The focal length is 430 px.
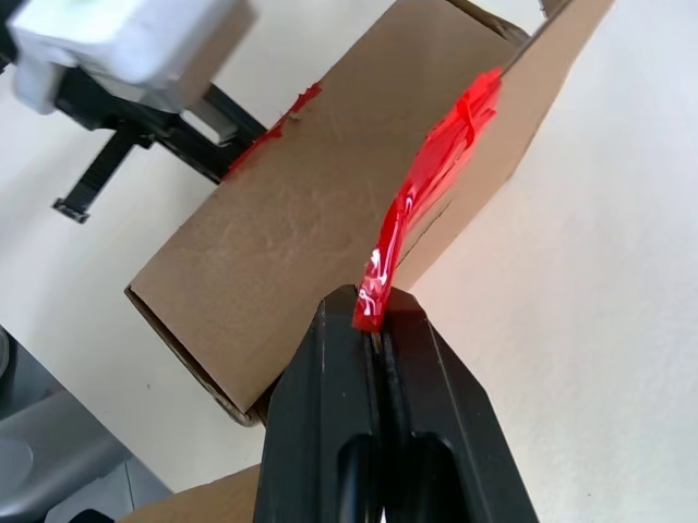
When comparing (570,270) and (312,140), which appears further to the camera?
(570,270)

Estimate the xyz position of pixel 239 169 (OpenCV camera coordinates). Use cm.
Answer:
(-3.1, -2.8, 12.9)

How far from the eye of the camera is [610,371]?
0.591 ft

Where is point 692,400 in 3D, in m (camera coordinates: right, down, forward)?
(0.143, 0.057, 0.173)

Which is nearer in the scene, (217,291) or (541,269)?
(217,291)

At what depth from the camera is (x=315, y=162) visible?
0.413ft

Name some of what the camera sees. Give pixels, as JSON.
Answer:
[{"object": "red tape", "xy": [420, 207]}]

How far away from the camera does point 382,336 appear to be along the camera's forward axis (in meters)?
0.069

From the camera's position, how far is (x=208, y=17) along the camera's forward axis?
8.9 centimetres

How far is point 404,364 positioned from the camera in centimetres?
6.4

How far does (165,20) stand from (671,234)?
8.20 inches

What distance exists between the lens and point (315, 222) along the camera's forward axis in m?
0.123

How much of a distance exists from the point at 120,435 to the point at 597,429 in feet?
0.743

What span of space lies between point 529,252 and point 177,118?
158mm

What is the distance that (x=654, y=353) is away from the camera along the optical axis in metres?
0.178

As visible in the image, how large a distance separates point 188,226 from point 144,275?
0.75 inches

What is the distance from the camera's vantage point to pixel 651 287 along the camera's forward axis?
0.183 m

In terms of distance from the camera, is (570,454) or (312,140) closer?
(312,140)
